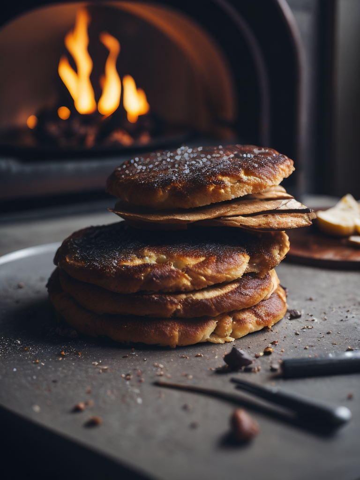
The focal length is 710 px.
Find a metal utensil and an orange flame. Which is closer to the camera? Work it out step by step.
Metal utensil: at (298, 404), depth ≈ 30.4 cm
Orange flame: at (81, 63), depth ≈ 96.3 cm
Depths: 30.4 < 96.3
Closer: metal utensil
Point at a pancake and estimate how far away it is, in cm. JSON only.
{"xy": [168, 326], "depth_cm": 36.8}
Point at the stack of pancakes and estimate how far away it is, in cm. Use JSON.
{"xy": [182, 248], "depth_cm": 38.5}
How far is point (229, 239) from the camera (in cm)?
39.9
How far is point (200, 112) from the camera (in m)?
1.06
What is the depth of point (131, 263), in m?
0.38
